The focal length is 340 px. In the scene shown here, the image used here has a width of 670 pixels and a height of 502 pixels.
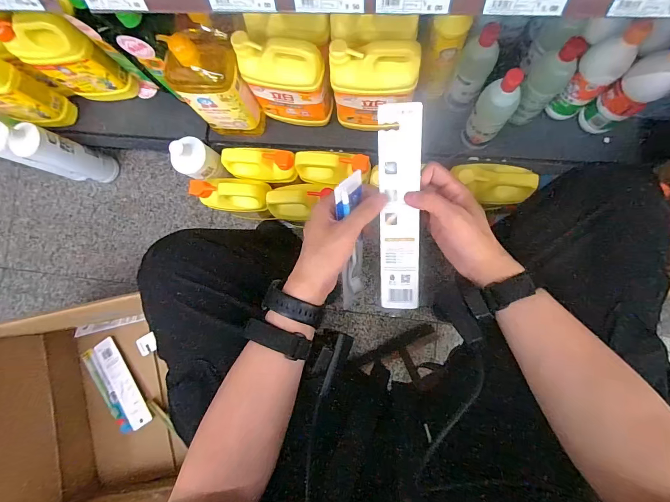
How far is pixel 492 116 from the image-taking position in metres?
0.592

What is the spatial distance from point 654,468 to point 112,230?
3.571 ft

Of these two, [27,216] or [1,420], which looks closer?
[1,420]

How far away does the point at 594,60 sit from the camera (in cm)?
56.6

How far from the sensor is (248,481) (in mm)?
327

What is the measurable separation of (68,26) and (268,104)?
352mm

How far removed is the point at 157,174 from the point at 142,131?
0.359 ft

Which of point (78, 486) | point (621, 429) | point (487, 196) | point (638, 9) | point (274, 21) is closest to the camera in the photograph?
point (621, 429)

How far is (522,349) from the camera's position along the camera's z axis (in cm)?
33.1

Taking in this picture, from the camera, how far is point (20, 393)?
0.743 m

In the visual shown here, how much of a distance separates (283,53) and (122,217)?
650 mm

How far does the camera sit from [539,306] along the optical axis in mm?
325

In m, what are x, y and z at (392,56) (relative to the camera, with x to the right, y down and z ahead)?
(0.089, -0.299, 0.528)

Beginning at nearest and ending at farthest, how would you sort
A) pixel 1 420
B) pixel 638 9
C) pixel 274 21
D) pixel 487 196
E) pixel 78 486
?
pixel 638 9, pixel 274 21, pixel 487 196, pixel 1 420, pixel 78 486

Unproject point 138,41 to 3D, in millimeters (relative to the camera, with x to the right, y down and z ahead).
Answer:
(-324, -346, 567)

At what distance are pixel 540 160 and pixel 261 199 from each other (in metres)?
0.608

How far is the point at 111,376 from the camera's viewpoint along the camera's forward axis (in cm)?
86.7

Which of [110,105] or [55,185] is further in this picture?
[55,185]

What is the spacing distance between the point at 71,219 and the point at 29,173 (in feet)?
0.509

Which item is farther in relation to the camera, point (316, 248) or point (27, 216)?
point (27, 216)

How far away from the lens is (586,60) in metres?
0.573

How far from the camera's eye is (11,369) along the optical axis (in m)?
0.719

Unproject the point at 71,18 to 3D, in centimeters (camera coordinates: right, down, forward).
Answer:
(-42.4, -37.4, 55.2)
